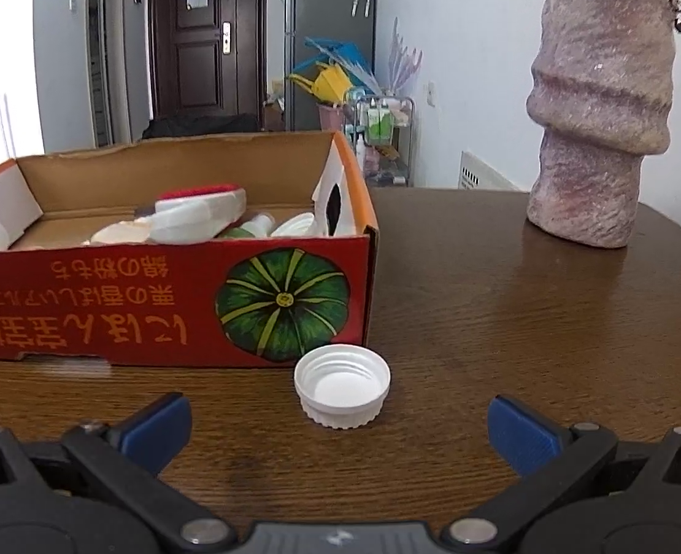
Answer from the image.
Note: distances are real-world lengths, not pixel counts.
I'd like to know the distance between the spot at pixel x=377, y=73 and the spot at pixel x=505, y=314. Roughly is fine.

2590 mm

Looking at this photo, what's the depth of the spot at pixel x=258, y=499? Roughly is fine.

154 mm

Estimate the distance from the camera to the spot at pixel x=302, y=330. Roughly is fine.

209 mm

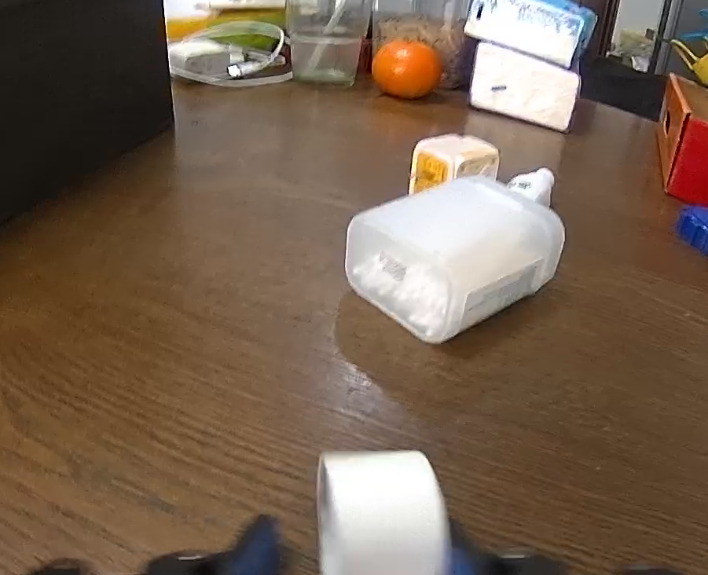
I'd like to know the distance between the spot at pixel x=632, y=168 and the spot at pixel x=429, y=253. Roughly is fine.

330 mm

Looking at this photo, what's the depth of the spot at pixel x=429, y=253? Roughly is fine.

232 mm

Estimate the distance from the camera to the spot at pixel x=570, y=426. Roughly is fine.

212 mm

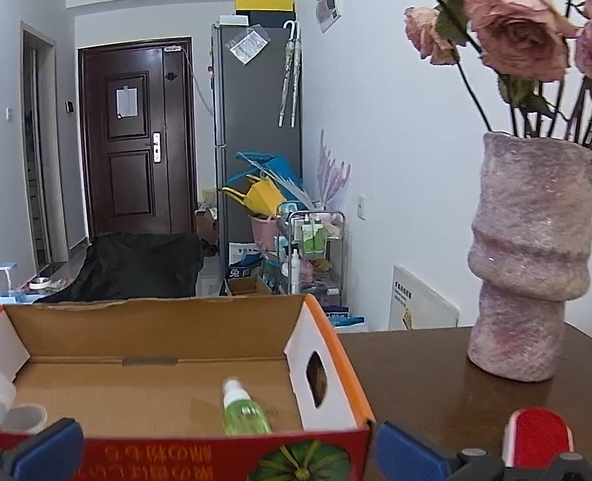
I'd like to know the distance between the spot at pixel x=515, y=372 and the spot at pixel x=61, y=113. Roughly is fine.

4292 mm

Looking at this photo, what's the depth of the spot at pixel x=589, y=410? Roughly is fine.

355 mm

Estimate the distance from the camera to the spot at pixel x=194, y=141. Roughly is fine.

4521 mm

